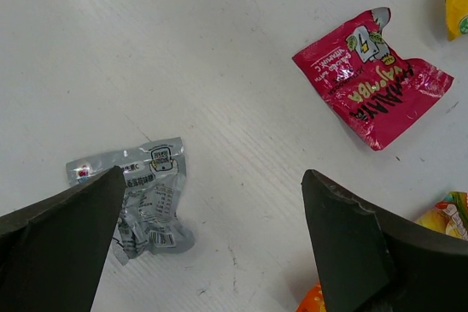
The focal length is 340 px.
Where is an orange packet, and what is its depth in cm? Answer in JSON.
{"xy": [449, 218], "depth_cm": 25.7}
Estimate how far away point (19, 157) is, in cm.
26.6
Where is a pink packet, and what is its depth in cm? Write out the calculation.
Position in the image: (378, 91)
Edge pixels: (334, 30), (416, 119)
Size in pixels = √((416 − 334)² + (119 − 30)²) = 121 px
Real size ≈ 9.9 cm
Distance from the camera = focal length × real size ÷ size in pixels = 340 × 9.9 ÷ 121 = 27.8 cm
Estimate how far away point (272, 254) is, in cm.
26.8
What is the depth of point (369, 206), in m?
0.10
